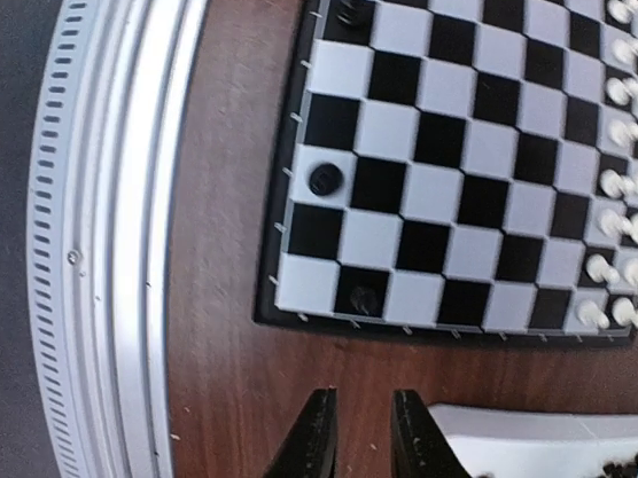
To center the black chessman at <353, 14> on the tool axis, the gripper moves 0 cm left and 10 cm up.
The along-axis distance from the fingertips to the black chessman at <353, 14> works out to 17 cm.
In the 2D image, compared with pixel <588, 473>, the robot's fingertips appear higher.
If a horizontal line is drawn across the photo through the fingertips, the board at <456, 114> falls above it.
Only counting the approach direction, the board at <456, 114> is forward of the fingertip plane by 16 cm.
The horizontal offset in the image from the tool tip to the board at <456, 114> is 5 cm right.
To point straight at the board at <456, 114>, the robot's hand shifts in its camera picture up.
